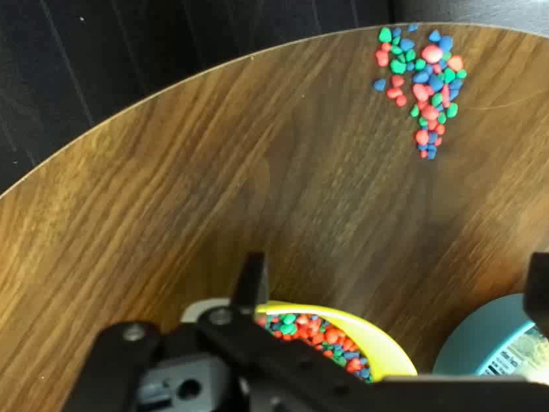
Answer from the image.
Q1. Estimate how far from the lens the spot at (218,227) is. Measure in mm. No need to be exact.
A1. about 272 millimeters

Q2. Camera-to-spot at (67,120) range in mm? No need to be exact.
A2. about 941 millimeters

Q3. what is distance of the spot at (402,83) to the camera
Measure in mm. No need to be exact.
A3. about 271 millimeters

